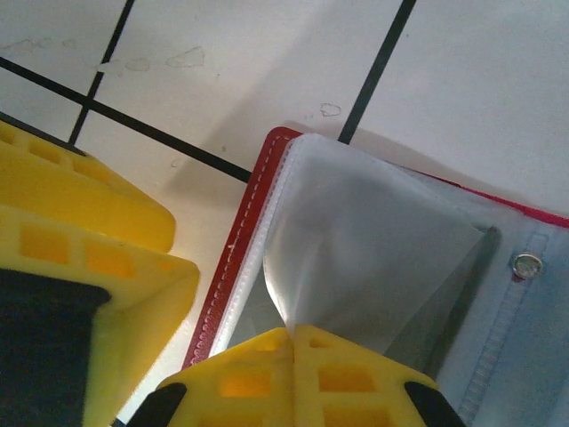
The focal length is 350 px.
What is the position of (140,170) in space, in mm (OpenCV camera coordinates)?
(-53, -17, 128)

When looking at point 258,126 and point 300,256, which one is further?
point 258,126

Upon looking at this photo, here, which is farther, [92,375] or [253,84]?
[253,84]

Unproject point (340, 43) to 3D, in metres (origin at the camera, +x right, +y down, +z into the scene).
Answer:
(0.018, -0.055, 0.111)

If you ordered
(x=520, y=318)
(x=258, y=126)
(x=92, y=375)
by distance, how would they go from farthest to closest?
(x=258, y=126) → (x=520, y=318) → (x=92, y=375)

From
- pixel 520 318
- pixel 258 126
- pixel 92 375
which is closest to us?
pixel 92 375

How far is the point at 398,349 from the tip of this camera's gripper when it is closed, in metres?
0.03

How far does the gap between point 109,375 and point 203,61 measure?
103 mm

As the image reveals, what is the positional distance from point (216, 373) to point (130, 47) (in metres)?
0.12

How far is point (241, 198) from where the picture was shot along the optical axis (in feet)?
0.38

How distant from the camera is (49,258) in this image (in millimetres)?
64

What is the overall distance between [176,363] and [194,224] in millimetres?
48

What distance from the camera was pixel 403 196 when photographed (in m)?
0.09

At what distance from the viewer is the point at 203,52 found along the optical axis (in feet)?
0.41

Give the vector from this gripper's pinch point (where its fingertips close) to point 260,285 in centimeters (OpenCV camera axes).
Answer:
(-0.9, -1.4, 1.3)

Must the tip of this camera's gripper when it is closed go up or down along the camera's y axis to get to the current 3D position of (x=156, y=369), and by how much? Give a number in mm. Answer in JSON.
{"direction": "down", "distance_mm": 19}

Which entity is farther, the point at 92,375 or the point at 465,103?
the point at 465,103

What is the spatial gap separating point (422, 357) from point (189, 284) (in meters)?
0.06

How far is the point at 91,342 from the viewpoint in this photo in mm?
59

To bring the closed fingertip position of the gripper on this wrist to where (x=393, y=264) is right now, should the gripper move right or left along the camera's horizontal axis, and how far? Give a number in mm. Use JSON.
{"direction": "right", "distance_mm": 27}

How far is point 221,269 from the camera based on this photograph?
114mm

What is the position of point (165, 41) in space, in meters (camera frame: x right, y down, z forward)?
(-0.044, -0.065, 0.129)

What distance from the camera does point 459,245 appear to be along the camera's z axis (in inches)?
3.55

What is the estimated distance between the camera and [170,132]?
12.6 centimetres

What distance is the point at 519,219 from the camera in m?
0.09

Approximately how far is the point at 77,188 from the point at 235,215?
46mm
